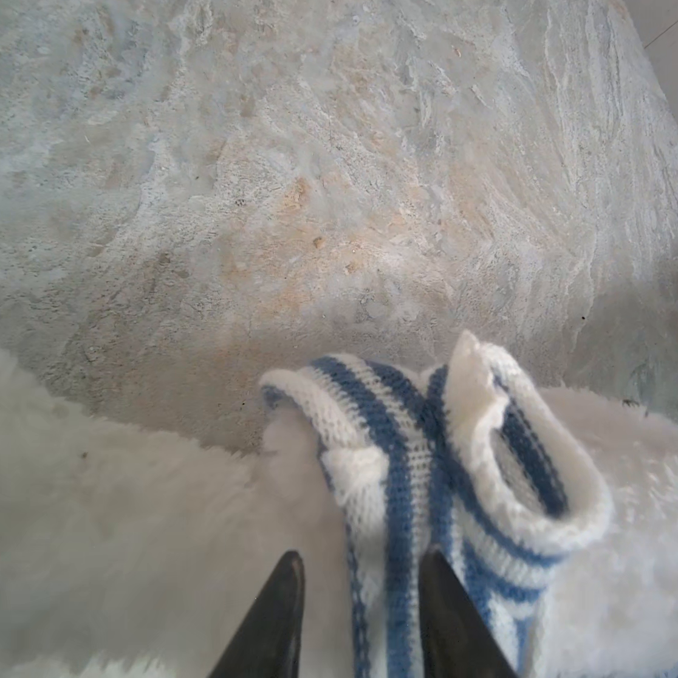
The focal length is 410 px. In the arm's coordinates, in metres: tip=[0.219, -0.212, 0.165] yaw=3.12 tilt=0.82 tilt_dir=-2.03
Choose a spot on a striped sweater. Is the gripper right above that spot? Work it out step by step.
Striped sweater: pixel (455, 466)
Where the gripper would land: (355, 573)
Gap right in the image ≈ 0.017 m
Gap up in the image ≈ 0.021 m
Image right, in the arm's axes = (cos(yaw), sin(yaw)) = (cos(3.12), sin(3.12)) = (-1.000, 0.022)
Image up, in the arm's axes = (-sin(yaw), cos(yaw)) = (-0.022, -1.000)
Move = gap right × image right + gap up × image up = 0.017 × (-1.000, 0.022) + 0.021 × (-0.022, -1.000) = (-0.017, -0.021) m
New position = tip + move = (0.219, -0.212) + (-0.017, -0.021) = (0.202, -0.233) m
Distance to move = √((-0.017)² + (-0.021)²) = 0.027 m
Lined up (within 0.02 m)? 0.027 ≥ 0.02, so no
